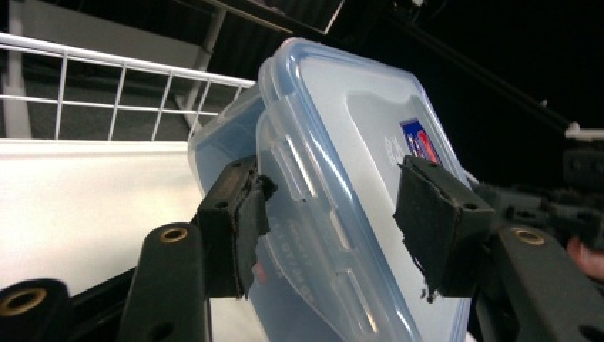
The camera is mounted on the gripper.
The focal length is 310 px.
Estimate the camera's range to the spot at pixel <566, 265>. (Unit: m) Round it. Approximately 0.06 meters.
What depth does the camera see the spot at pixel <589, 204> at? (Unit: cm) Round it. Approximately 23 centimeters.
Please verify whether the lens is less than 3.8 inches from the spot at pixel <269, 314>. No.
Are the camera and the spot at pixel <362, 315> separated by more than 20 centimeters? No.
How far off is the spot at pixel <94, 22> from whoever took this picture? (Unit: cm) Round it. Approximately 133 centimeters.
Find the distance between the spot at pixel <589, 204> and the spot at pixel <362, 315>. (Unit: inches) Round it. Approximately 9 inches.
